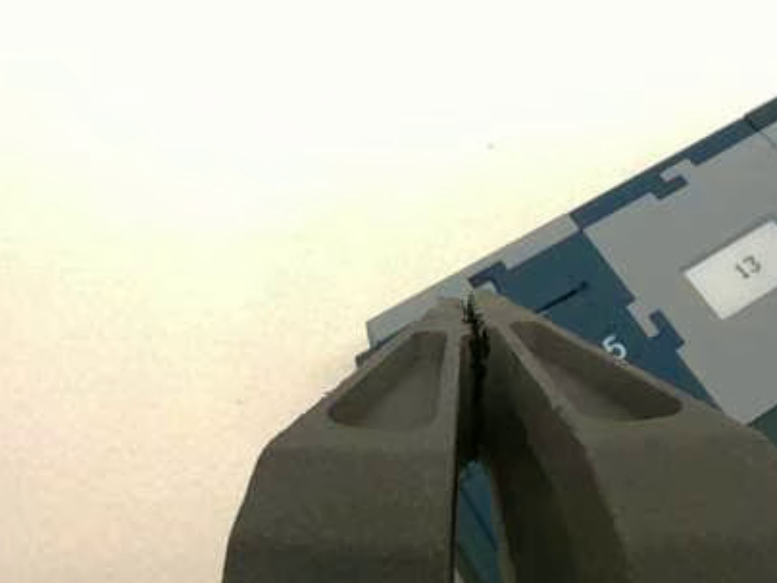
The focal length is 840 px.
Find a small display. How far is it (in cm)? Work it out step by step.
Position in the image: (762, 258)
Opposite edges: (731, 243), (764, 295)
Size in pixels = √((764 - 731)² + (295 - 243)²) = 62 px
Actual size ≈ 2.5 cm
Distance from the camera = focal length · actual size / size in pixels = 840 · 2.5 / 62 = 33.9 cm
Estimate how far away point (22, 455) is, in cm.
33.7
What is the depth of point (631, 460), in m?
0.079
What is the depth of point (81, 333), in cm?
36.3
